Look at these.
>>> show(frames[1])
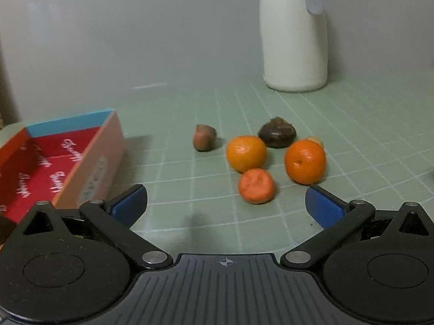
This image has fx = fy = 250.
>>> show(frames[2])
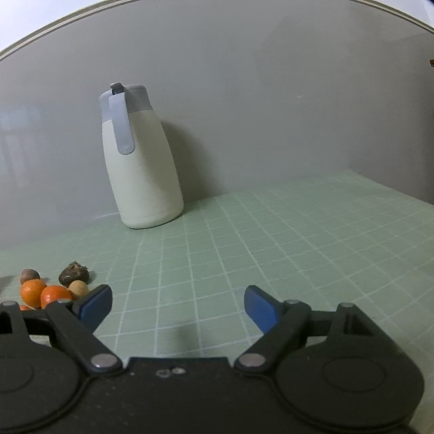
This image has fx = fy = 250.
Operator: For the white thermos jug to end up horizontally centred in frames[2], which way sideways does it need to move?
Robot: right
